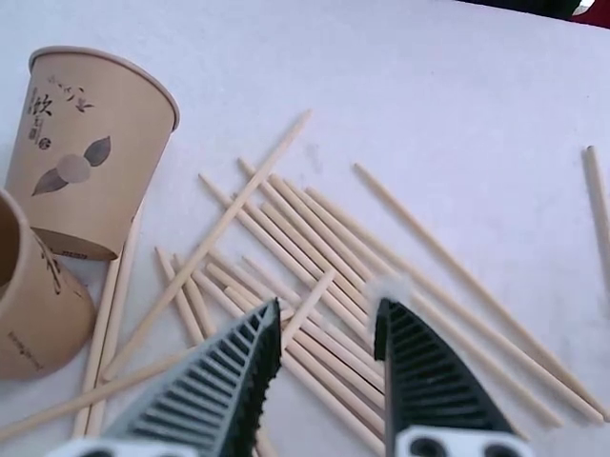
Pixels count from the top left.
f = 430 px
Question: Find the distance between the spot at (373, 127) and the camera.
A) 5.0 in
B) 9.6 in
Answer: B) 9.6 in

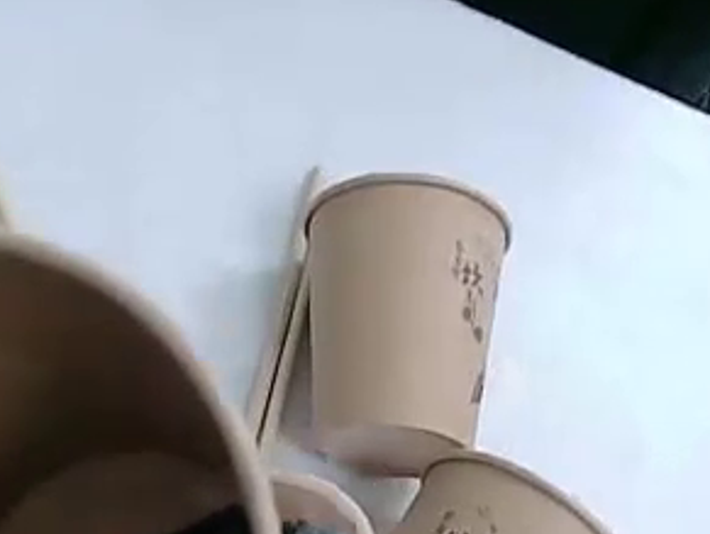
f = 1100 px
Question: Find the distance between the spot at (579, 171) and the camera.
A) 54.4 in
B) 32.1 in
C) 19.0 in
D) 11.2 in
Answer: C) 19.0 in

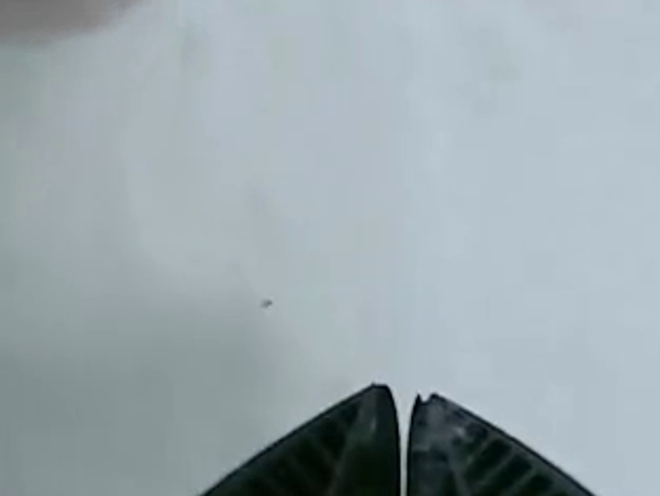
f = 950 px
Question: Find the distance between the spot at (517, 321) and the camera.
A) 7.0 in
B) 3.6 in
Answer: A) 7.0 in

